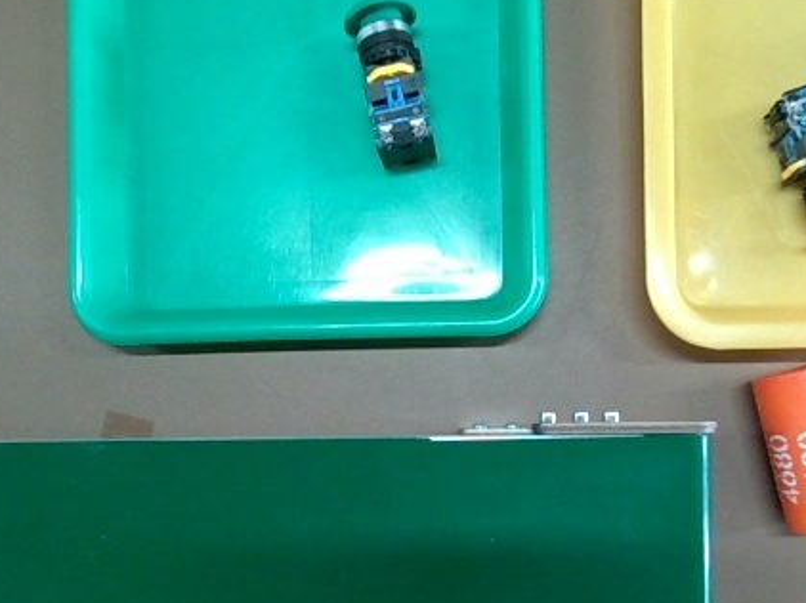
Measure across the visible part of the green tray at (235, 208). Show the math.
Physical size: about 25.0 cm
Edges: (71, 144), (543, 138)
Apparent size = sqrt((543 - 71)^2 + (144 - 138)^2) = 472 px
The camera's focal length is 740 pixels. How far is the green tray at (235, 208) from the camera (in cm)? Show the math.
Distance = focal length * physical size / apparent size = 740 * 25.0 / 472 = 39.2 cm
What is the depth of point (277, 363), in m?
0.408
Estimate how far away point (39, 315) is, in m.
0.418
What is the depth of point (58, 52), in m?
0.418
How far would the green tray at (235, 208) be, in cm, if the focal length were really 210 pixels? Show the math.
Distance = focal length * physical size / apparent size = 210 * 25.0 / 472 = 11.1 cm
